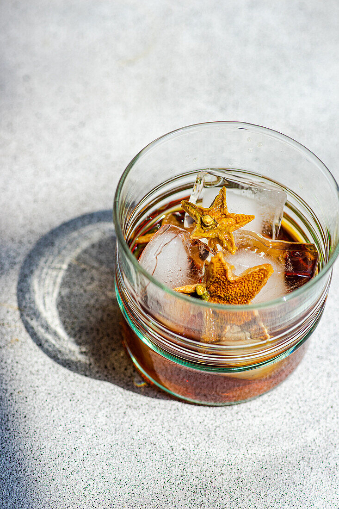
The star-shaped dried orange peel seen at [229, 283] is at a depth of 26.3 cm.
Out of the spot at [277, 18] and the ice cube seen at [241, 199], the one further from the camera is the spot at [277, 18].
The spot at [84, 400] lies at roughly 30.7 cm from the camera.
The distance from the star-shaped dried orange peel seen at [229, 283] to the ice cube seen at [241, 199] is 5.1 cm.
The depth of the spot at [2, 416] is 30.4 cm.
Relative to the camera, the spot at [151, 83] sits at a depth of 40.8 cm.
